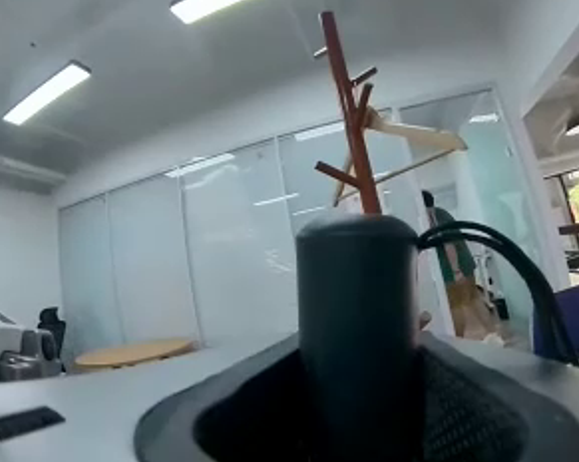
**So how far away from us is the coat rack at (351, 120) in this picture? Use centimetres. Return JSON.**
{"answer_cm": 54.2}

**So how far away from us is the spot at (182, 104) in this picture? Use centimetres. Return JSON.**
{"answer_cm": 319.4}

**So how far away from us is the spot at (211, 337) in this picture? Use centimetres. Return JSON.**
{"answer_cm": 286.8}

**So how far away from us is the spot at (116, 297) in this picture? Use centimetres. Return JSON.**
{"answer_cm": 336.0}

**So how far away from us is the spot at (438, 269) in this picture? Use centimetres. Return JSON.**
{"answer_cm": 220.8}

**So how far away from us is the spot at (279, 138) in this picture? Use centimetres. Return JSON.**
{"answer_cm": 272.8}

